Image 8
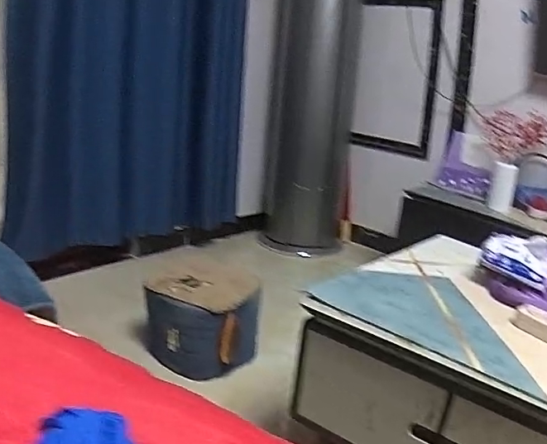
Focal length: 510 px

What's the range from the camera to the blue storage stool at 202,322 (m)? roughly 1.30 metres
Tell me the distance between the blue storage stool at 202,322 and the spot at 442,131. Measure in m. roughly 1.59 metres
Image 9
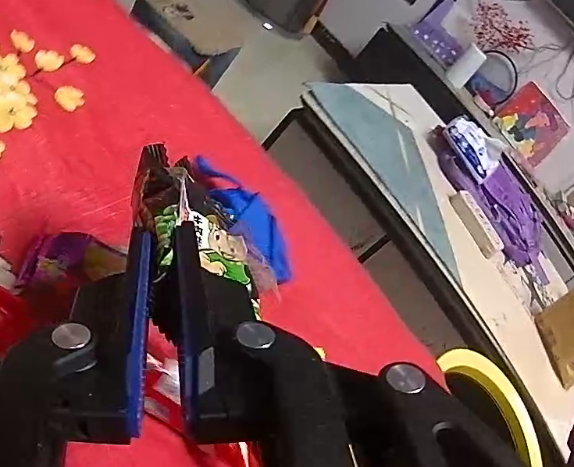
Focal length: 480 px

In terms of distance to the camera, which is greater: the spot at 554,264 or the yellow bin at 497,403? the spot at 554,264
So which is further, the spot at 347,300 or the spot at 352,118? the spot at 352,118
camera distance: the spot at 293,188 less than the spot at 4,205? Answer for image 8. no
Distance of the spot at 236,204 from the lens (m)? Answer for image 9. roughly 0.26 metres
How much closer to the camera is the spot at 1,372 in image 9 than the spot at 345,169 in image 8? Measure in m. 2.45 metres
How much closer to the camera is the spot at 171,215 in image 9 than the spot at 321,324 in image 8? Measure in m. 0.76 metres
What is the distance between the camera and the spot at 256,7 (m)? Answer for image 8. roughly 2.35 metres
